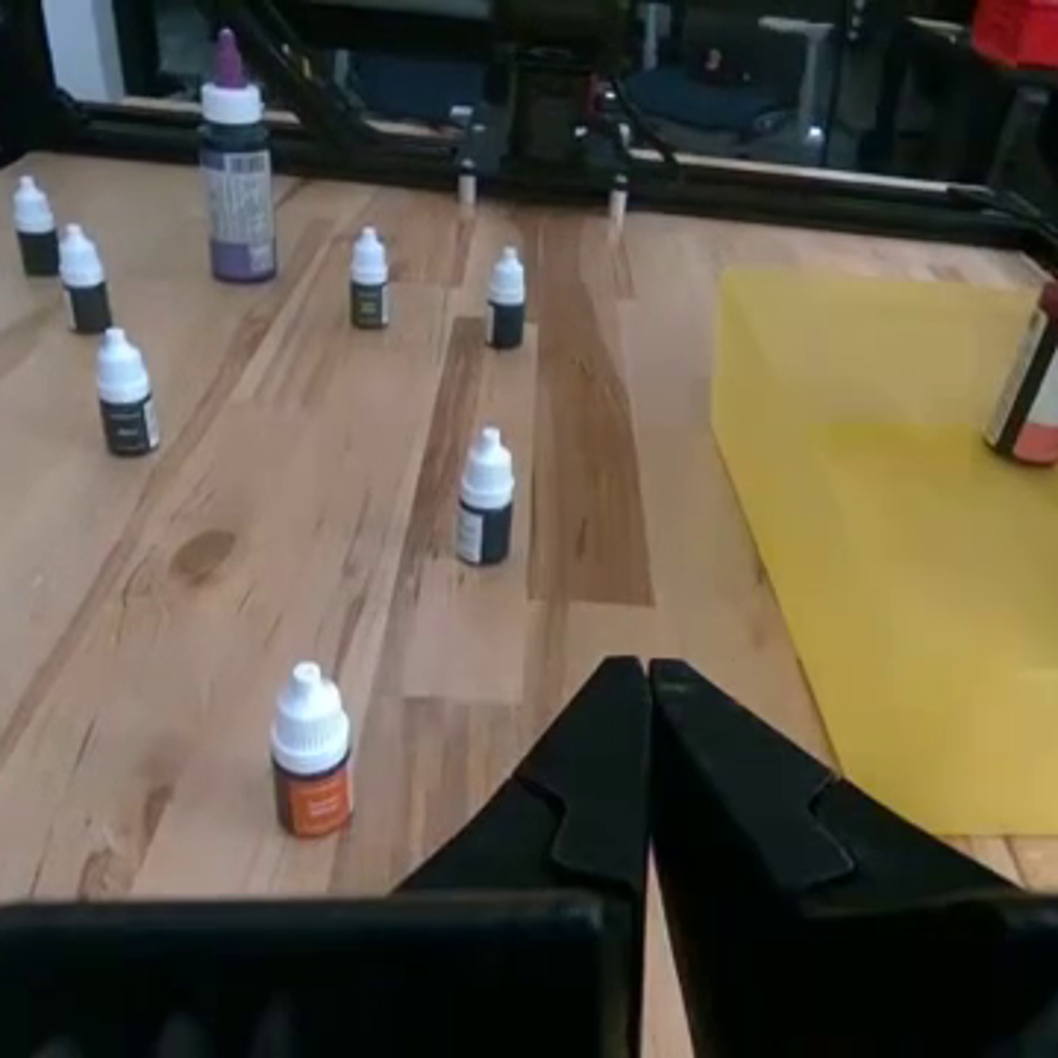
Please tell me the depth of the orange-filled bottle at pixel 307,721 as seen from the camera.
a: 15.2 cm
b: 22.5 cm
b
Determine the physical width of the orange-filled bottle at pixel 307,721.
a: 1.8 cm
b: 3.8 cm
a
